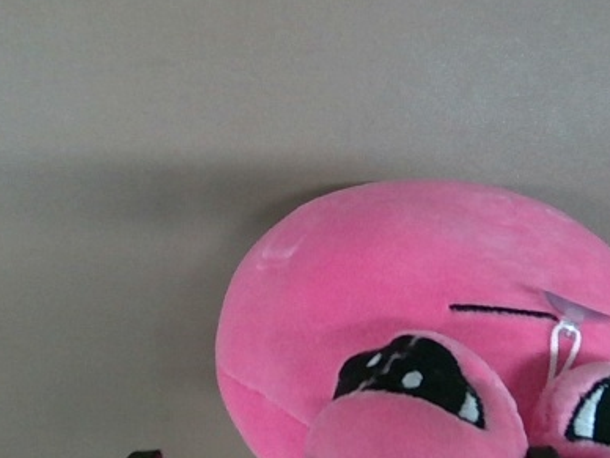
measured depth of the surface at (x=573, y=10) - 27.5 centimetres
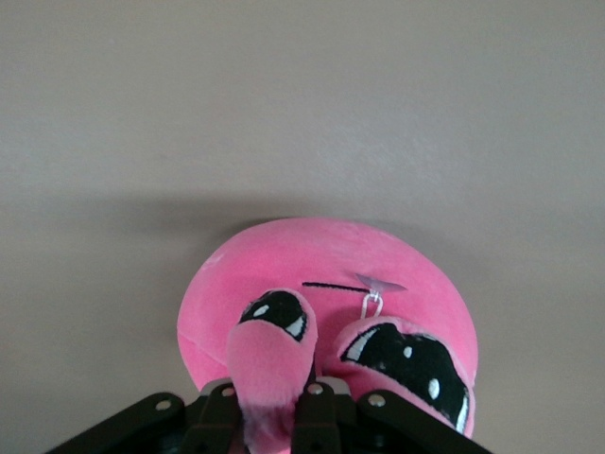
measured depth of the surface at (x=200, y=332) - 20.1 centimetres
